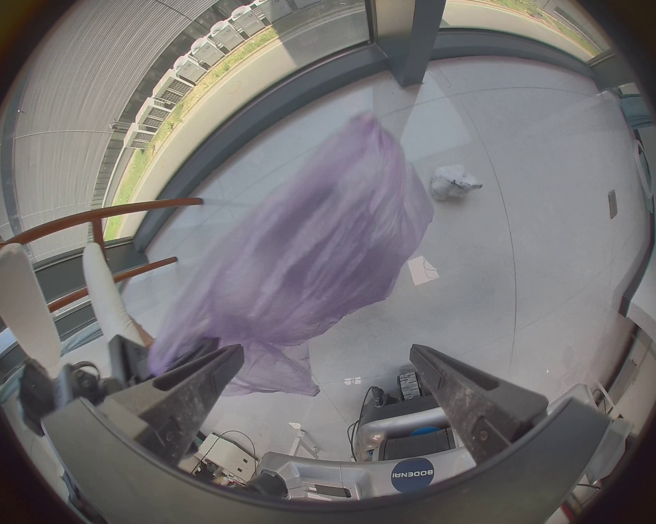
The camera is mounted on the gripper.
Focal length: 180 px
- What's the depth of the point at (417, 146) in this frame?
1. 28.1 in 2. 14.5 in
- 2
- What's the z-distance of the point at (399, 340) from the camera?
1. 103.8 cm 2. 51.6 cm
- 2
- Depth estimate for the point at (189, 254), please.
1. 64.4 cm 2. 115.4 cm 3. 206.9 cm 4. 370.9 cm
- 1
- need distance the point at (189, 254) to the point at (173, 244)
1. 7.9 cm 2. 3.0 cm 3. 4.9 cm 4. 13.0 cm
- 4
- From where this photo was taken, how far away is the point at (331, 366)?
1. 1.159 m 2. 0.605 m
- 2
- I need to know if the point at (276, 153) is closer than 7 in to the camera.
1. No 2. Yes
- 1
